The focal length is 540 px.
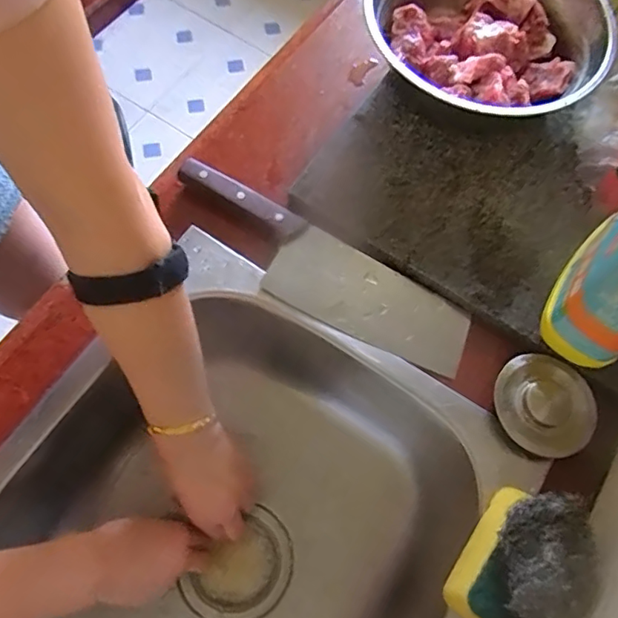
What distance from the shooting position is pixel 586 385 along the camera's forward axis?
17.10 inches

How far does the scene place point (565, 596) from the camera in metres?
0.333

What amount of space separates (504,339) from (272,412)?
0.821ft

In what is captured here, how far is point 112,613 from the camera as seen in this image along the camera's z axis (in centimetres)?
51.1

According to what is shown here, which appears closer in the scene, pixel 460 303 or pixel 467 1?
pixel 460 303

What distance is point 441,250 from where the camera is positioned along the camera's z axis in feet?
1.558

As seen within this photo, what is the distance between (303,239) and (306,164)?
0.258ft

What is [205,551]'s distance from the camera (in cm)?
52.1

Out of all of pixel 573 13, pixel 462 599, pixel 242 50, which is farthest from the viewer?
pixel 242 50

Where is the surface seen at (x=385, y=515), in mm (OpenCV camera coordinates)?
(77, 209, 543)

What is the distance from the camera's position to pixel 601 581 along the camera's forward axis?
0.327 metres

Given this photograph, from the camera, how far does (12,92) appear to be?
0.263 m

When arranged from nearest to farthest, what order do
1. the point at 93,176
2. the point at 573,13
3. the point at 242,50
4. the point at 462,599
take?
the point at 93,176 < the point at 462,599 < the point at 573,13 < the point at 242,50

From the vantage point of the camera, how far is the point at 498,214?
493 mm

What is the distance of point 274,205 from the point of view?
481 mm

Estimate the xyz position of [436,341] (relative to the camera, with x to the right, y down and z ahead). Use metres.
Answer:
(0.109, 0.028, 0.458)

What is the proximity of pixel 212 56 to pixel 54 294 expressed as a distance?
1312 mm

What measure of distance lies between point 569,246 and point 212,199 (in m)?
0.323

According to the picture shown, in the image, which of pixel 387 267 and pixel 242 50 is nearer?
pixel 387 267

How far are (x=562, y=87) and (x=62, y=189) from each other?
44.2cm

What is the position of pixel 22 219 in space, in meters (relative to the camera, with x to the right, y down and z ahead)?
(-0.370, -0.115, 0.714)

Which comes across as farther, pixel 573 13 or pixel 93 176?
pixel 573 13

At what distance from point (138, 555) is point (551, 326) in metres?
0.377
